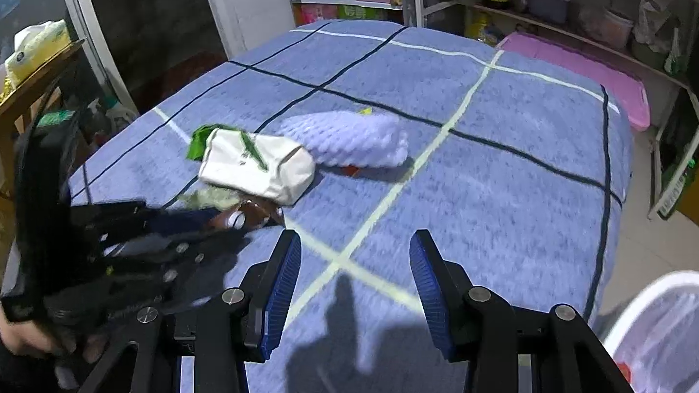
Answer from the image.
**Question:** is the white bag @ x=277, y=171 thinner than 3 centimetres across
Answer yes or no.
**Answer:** no

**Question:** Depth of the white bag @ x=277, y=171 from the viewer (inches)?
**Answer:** 8.5

